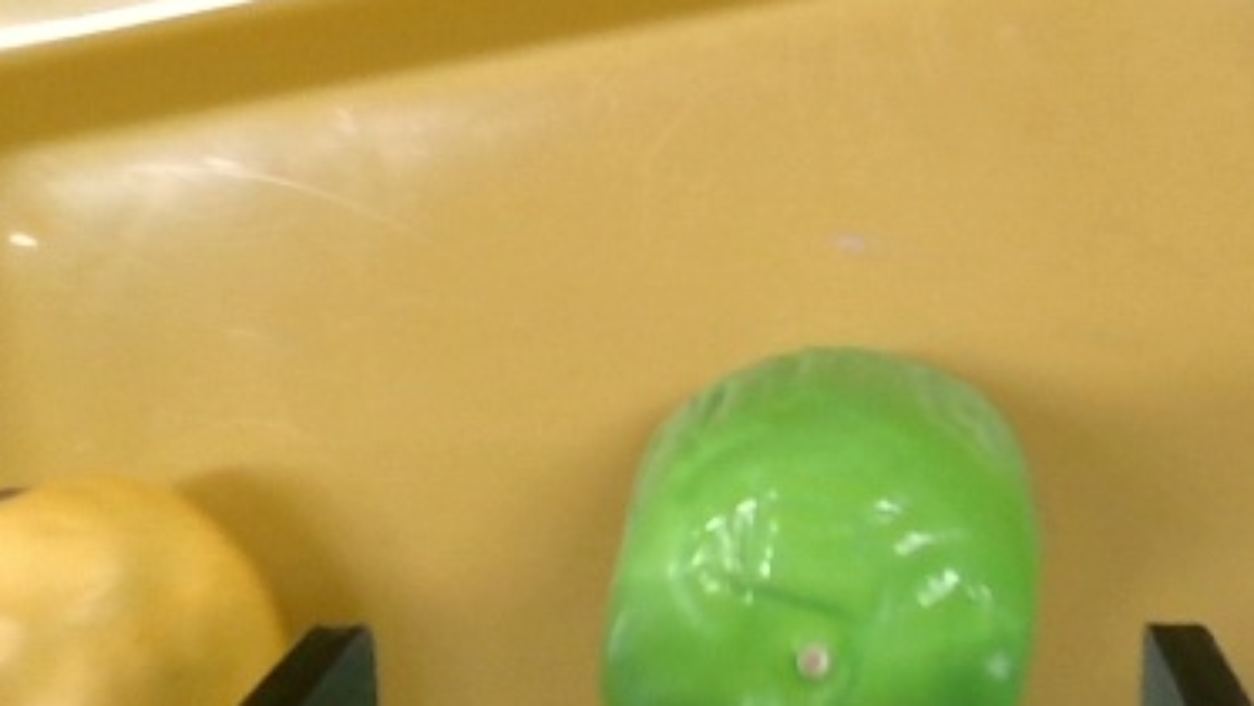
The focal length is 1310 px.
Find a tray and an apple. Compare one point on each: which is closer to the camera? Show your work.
Tray: pixel (1248, 75), depth ≈ 23.9 cm
Apple: pixel (818, 600), depth ≈ 16.7 cm
Depths: 16.7 < 23.9
Closer: apple
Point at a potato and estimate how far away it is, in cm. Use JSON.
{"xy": [55, 663], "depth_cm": 18.5}
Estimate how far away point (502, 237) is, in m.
0.242
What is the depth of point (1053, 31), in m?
0.241
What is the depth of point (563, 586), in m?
0.240
